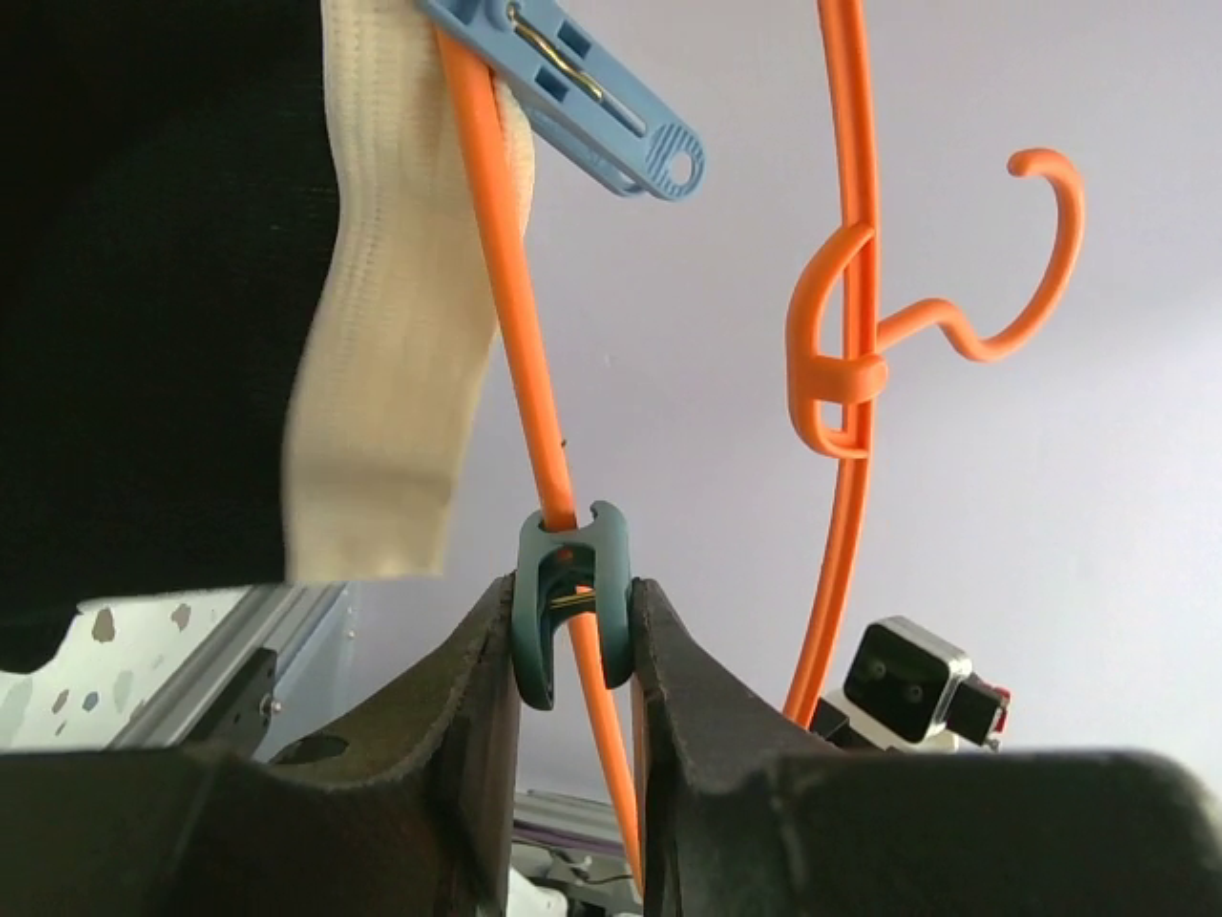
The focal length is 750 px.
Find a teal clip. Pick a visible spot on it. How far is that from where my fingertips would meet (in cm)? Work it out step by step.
Where the fingertips would meet: pixel (581, 588), depth ~ 14.8 cm
Teal clip: pixel (583, 558), depth ~ 14.0 cm
Forward = object depth - fingertip depth = 14.0 - 14.8 = -0.8 cm
Right of the fingertips ~ 0.1 cm
Down from the fingertips ~ -0.7 cm
Distance = sqrt(forward**2 + right**2 + down**2) = sqrt((-0.8)**2 + 0.1**2 + (-0.7)**2) = 1.1 cm
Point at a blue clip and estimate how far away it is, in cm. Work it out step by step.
Pixel: (587, 106)
Edge pixels: (532, 122), (601, 46)
Span in the image = sqrt((601 - 532)**2 + (122 - 46)**2) = 103 px
Physical span ~ 1.5 cm
Depth = focal length * physical span / span in the image = 750 * 1.5 / 103 = 10.9 cm
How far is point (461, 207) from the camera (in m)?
0.122
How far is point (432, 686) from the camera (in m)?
0.091
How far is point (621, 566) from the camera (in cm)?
13.5
